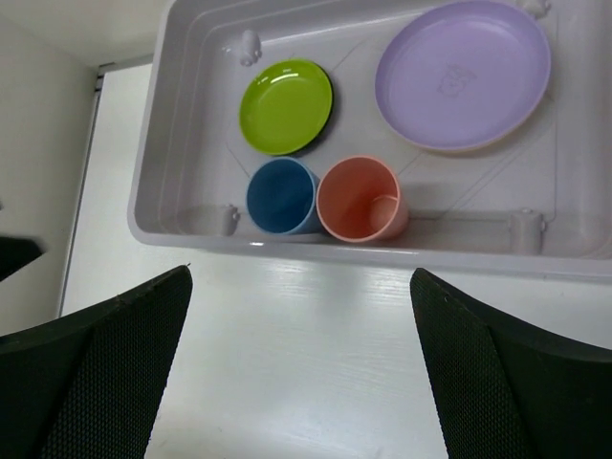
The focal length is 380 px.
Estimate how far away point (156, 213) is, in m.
0.549
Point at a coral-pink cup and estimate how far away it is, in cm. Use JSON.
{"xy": [361, 207], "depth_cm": 46.8}
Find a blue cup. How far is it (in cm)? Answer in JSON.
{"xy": [281, 193], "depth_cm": 45.7}
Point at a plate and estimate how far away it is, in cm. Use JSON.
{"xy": [464, 74], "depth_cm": 46.5}
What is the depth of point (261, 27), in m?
0.593
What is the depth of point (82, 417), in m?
0.081
